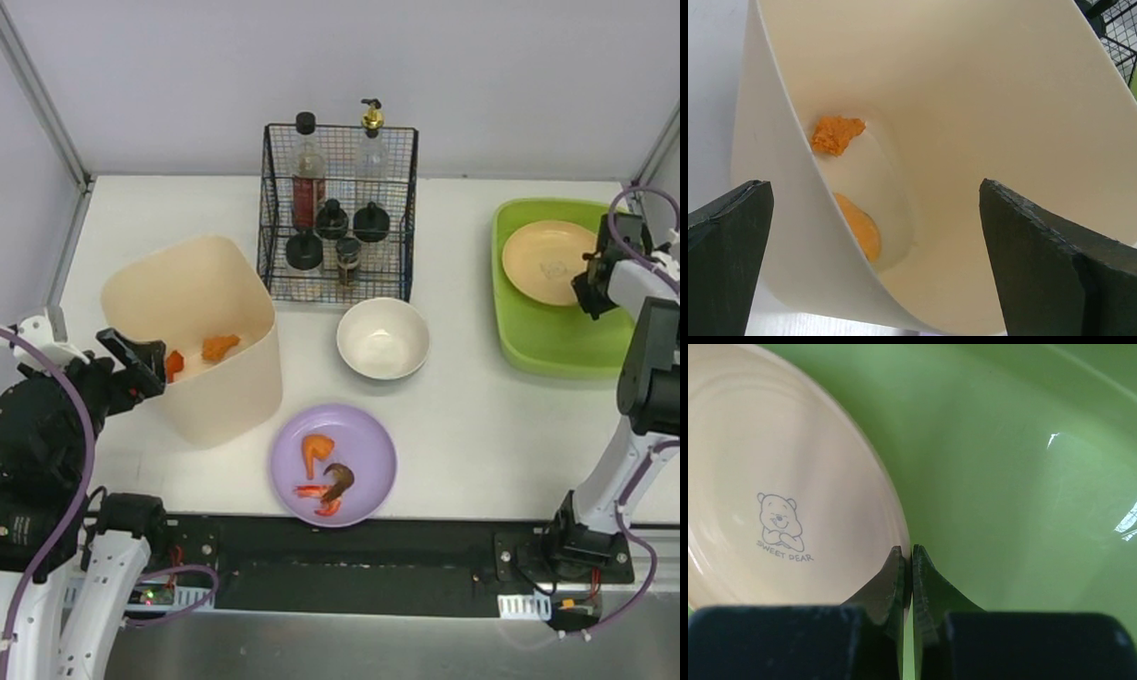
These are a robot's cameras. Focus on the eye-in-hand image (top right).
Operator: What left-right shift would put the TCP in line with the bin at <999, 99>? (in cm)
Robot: It's 10.4 centimetres to the right.
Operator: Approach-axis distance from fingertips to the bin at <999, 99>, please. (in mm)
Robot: 167 millimetres.
